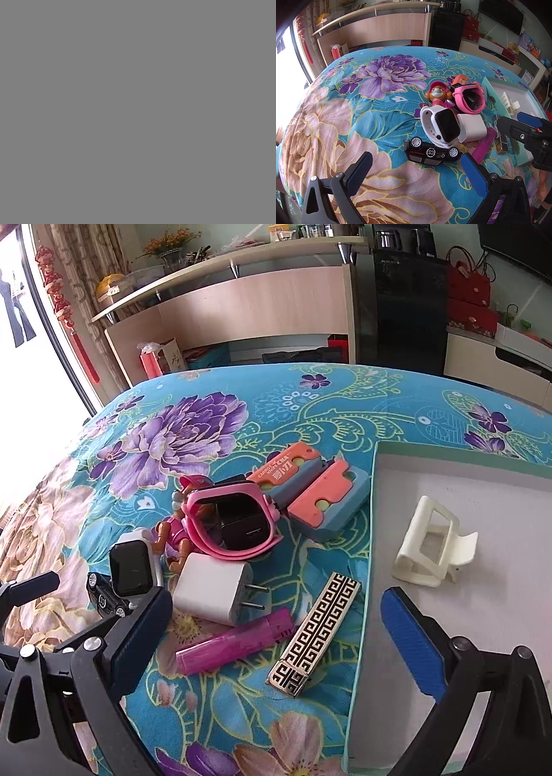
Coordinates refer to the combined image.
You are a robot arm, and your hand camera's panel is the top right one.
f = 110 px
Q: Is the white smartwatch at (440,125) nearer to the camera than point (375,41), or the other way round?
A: Should be the white smartwatch at (440,125).
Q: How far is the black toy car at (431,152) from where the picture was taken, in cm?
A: Estimated at 11.1 centimetres.
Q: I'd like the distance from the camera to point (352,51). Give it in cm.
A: 100.2 centimetres or so.
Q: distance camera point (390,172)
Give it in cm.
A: The depth is 12.3 centimetres.
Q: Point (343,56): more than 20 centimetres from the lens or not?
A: Yep.
